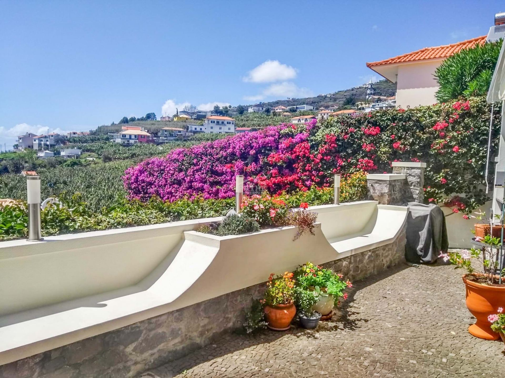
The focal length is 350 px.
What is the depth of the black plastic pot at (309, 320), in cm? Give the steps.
Edges: (298, 316), (321, 316)
Real size: about 25.8 cm
Apparent size = 321 - 298 = 23 px
Distance = focal length * real size / apparent size = 350 * 25.8 / 23 = 392.6 cm
